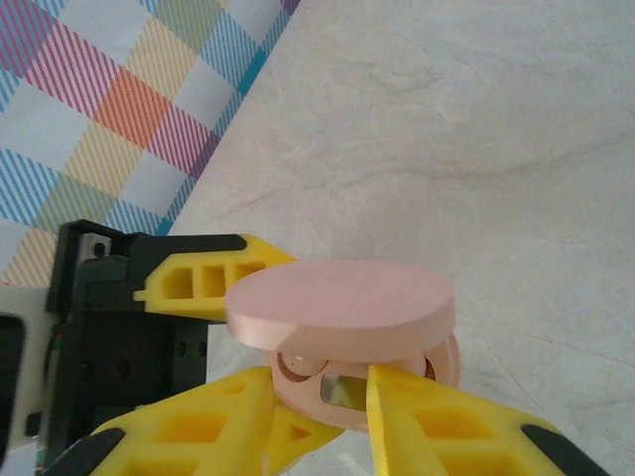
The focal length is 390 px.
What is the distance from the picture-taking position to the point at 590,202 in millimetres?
311

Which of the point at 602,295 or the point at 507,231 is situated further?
the point at 507,231

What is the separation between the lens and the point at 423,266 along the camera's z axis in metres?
0.372

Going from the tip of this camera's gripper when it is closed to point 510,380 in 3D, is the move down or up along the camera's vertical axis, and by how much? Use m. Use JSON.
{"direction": "down", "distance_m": 0.075}

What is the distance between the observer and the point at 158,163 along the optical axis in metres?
0.639

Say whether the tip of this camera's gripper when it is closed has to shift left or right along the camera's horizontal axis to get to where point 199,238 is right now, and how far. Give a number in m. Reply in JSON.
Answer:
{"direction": "left", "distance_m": 0.039}

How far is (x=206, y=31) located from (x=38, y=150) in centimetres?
31.0

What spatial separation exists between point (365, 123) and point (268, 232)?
182mm

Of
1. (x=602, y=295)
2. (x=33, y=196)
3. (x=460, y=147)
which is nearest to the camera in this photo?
(x=602, y=295)

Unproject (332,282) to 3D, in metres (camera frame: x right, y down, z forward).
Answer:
(0.005, 0.011, 0.100)

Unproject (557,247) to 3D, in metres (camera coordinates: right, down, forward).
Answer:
(0.198, 0.007, 0.314)

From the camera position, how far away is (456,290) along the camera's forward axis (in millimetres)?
347

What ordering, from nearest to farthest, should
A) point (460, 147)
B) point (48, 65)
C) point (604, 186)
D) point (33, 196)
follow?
point (604, 186) → point (460, 147) → point (48, 65) → point (33, 196)

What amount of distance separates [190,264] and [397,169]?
13.29 inches

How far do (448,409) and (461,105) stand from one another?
401mm

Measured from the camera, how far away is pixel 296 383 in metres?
0.115

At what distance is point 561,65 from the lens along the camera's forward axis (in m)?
0.362

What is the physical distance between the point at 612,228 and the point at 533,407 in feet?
0.490

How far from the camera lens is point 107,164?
584 millimetres

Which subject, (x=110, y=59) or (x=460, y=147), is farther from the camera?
(x=110, y=59)

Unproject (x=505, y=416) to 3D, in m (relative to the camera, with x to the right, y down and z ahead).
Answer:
(0.033, 0.030, 0.066)

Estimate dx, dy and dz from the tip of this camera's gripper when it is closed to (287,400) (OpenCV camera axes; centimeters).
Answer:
(-0.9, 1.3, 2.3)

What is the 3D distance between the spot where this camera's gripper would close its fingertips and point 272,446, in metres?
0.033

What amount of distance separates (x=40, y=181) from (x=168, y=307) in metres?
0.535

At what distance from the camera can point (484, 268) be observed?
0.341 meters

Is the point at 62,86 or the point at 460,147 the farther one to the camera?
the point at 62,86

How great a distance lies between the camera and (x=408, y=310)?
8.2 centimetres
